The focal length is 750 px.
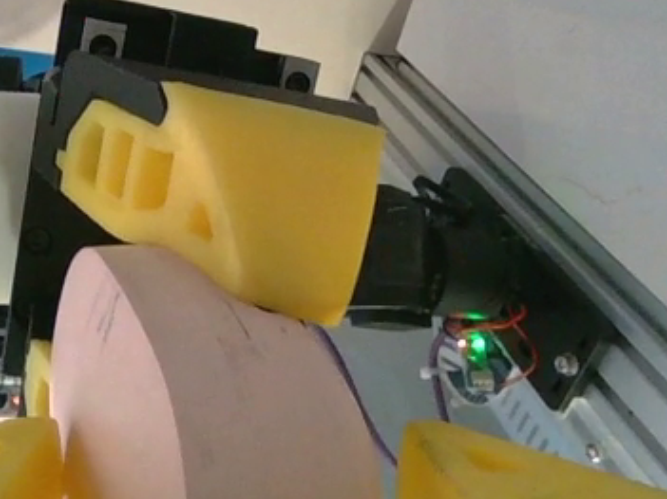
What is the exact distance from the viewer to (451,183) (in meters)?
0.608

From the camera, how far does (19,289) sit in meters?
0.158

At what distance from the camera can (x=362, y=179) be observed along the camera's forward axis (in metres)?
0.108

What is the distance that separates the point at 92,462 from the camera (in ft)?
0.288

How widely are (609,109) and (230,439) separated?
445 millimetres

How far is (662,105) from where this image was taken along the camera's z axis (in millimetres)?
435

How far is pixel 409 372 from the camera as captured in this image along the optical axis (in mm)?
661

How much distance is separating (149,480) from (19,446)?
0.051ft

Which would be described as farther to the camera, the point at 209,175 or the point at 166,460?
the point at 209,175

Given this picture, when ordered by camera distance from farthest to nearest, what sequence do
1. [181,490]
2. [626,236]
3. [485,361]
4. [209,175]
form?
1. [485,361]
2. [626,236]
3. [209,175]
4. [181,490]

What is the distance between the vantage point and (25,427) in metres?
0.082

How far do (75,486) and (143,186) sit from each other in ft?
0.141

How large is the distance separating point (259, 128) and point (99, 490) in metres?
0.051

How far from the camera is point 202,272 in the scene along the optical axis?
97mm

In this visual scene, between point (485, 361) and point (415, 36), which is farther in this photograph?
point (415, 36)

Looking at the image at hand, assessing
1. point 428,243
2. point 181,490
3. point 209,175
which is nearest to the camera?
point 181,490

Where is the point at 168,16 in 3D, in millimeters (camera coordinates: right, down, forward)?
(-36, -51, 157)

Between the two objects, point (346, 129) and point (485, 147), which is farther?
point (485, 147)

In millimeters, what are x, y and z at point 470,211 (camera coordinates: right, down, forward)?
(100, -29, 577)

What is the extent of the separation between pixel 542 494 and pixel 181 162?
0.195 ft

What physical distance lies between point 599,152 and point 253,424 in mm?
442

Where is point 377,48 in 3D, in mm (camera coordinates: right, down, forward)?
(44, -206, 764)

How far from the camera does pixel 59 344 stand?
0.350ft
